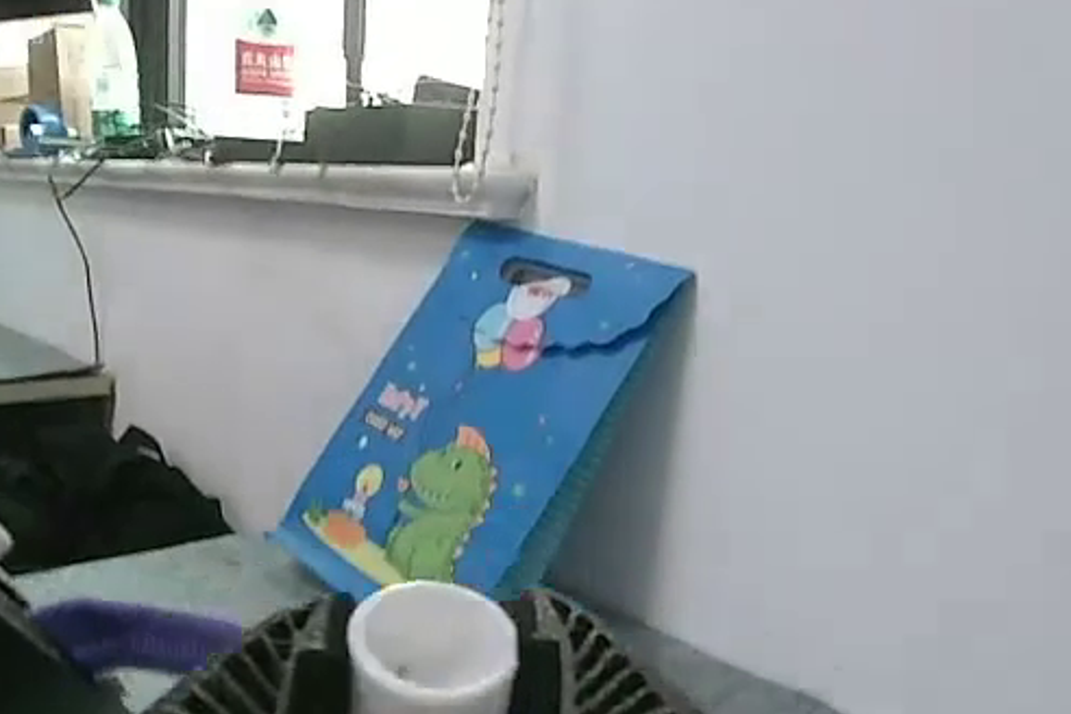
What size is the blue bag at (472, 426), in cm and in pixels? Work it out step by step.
Physical size ≈ 22.9 cm
Edge pixels: (400, 572), (565, 243)
Apparent size = √((565 - 400)² + (572 - 243)²) = 368 px
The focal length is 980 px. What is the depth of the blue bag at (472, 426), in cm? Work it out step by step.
Distance = focal length × physical size / apparent size = 980 × 22.9 / 368 = 61.0 cm
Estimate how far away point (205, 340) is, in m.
1.010
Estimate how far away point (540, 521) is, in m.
0.534
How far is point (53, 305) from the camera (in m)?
1.340
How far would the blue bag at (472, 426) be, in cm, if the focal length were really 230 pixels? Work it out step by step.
Distance = focal length × physical size / apparent size = 230 × 22.9 / 368 = 14.3 cm
